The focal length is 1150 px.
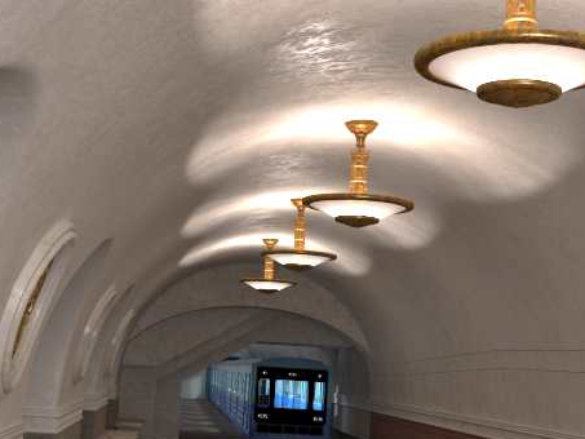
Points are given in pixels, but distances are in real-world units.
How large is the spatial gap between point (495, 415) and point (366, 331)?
855 centimetres

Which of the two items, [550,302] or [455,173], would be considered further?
[550,302]

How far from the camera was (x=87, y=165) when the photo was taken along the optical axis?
6.85m

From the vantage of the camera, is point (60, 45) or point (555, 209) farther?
point (555, 209)

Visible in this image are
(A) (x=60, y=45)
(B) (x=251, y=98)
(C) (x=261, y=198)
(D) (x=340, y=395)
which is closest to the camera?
(A) (x=60, y=45)

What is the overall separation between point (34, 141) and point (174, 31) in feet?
3.25

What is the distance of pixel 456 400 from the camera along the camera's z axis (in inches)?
699

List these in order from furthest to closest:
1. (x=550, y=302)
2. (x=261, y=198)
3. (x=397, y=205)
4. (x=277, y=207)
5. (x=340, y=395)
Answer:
(x=340, y=395), (x=277, y=207), (x=261, y=198), (x=550, y=302), (x=397, y=205)

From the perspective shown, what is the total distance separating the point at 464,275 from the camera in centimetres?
1493

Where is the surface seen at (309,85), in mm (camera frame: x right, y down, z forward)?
(126, -1019, 8784)

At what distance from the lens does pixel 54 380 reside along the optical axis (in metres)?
11.6

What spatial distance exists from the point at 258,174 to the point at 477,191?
246cm

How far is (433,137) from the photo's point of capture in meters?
10.6

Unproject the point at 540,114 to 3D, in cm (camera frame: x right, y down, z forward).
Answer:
(190, -80, 888)

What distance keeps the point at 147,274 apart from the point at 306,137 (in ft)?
21.9

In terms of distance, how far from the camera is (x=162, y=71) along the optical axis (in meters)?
6.36

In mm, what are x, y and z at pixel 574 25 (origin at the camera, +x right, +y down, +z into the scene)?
(1714, -1184, 7087)

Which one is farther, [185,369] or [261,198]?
[185,369]

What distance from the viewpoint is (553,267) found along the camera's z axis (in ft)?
38.9

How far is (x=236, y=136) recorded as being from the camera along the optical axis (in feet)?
32.6

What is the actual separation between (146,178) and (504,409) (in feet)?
25.4

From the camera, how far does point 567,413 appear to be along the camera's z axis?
42.0ft

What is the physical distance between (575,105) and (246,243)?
40.8ft
